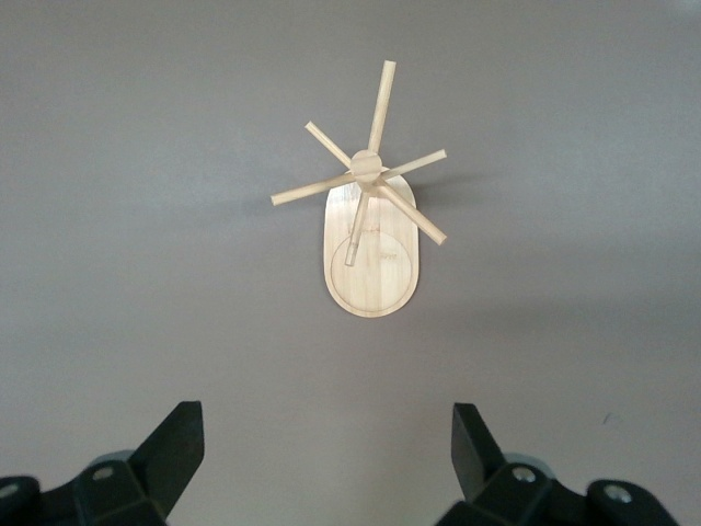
rack pixel ... x=371, y=258
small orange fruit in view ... N.
the spot at pixel x=400, y=334 distance from viewpoint ... 63.5 cm.
the spot at pixel x=31, y=252 depth (from camera) ... 64.1 cm.
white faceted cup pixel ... Can't see any white faceted cup.
